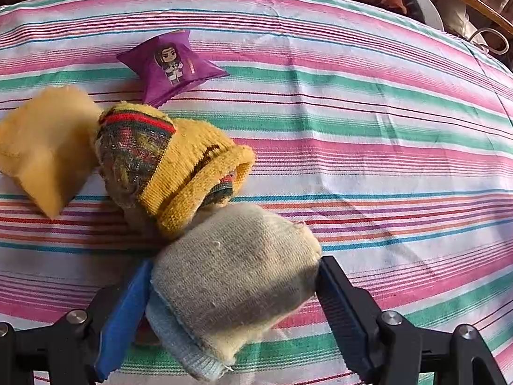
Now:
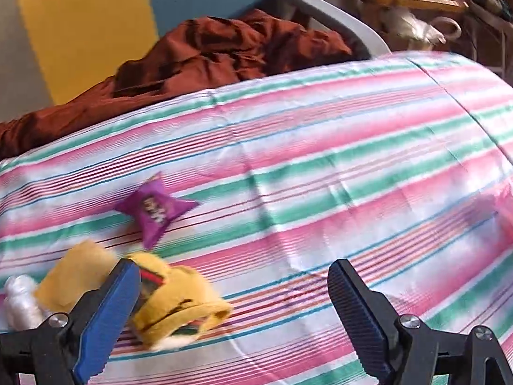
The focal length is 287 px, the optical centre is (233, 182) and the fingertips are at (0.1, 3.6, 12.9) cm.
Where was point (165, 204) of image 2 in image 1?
[186, 60]
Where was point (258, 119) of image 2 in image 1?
[311, 23]
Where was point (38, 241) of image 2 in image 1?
[11, 86]
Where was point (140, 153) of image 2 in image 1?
[165, 14]
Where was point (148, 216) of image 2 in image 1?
[160, 70]
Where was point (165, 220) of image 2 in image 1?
[180, 80]
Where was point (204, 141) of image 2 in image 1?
[244, 21]
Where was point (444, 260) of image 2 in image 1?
[471, 242]
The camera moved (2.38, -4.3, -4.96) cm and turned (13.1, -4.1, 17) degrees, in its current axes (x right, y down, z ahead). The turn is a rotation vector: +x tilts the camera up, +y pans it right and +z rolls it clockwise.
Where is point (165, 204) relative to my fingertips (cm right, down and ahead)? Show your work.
In image 1: (186, 60)
Lens distortion: too large to triangulate
Depth ≈ 22.3 cm
Right of the camera = (x − centre x) × depth / focal length = (165 − 233) × 22.3 / 287 = -5.3 cm
Down from the camera = (y − centre y) × depth / focal length = (204 − 182) × 22.3 / 287 = 1.7 cm
Offset = (right, down, depth) − fingertips = (-5.3, 1.7, 22.3) − (0.1, 3.6, 12.9) = (-5.4, -1.9, 9.4) cm
If I closed now, would that point be between the fingertips? no
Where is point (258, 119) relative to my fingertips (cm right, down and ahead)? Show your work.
In image 1: (311, 23)
Lens distortion: too large to triangulate
Depth ≈ 31.3 cm
Right of the camera = (x − centre x) × depth / focal length = (258 − 233) × 31.3 / 287 = 2.7 cm
Down from the camera = (y − centre y) × depth / focal length = (119 − 182) × 31.3 / 287 = -6.9 cm
Offset = (right, down, depth) − fingertips = (2.7, -6.9, 31.3) − (0.1, 3.6, 12.9) = (2.6, -10.5, 18.4) cm
If I closed now, would that point be between the fingertips? no
